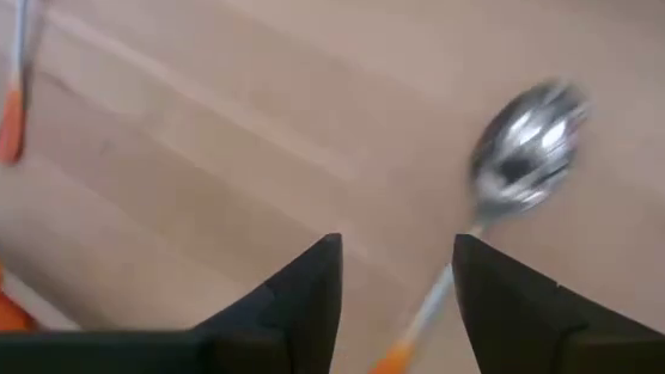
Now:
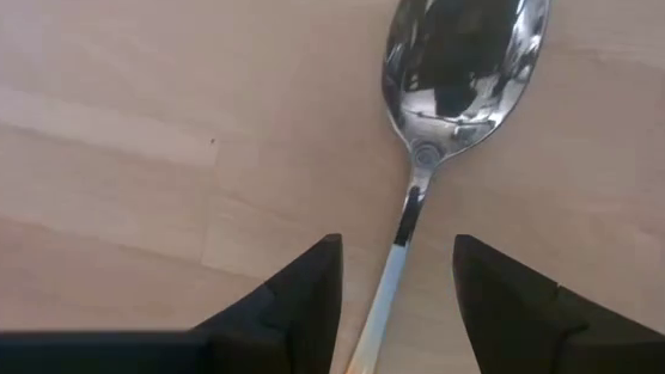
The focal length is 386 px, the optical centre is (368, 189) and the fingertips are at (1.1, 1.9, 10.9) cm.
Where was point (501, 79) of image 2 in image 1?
[545, 174]
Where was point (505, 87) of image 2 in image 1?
[547, 180]
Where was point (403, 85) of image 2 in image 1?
[483, 166]
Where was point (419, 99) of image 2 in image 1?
[489, 177]
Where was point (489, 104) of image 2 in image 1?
[535, 187]
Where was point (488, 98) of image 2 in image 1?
[534, 184]
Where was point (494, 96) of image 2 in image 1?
[539, 183]
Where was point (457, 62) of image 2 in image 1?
[518, 159]
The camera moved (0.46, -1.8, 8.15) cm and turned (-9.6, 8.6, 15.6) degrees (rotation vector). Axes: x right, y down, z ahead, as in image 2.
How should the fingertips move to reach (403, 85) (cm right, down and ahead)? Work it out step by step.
Match in image 1: (483, 166)
Lens distortion: small
Corrected for the turn = (483, 166) rotated by (9.6, -8.6, -15.6) degrees = (406, 80)
Shift in y = 80 - 85 = -5 px, too small to triangulate
Estimated depth ≈ 11.7 cm
Right of the camera = (x - centre x) × depth / focal length = (403 - 368) × 11.7 / 386 = 1.1 cm
Down from the camera = (y - centre y) × depth / focal length = (85 - 189) × 11.7 / 386 = -3.2 cm
From the fingertips = (right, down, depth) - fingertips = (1.1, -3.2, 11.7) - (1.1, 1.9, 10.9) = (0.0, -5.1, 0.8) cm
Is that point where the fingertips would close? no
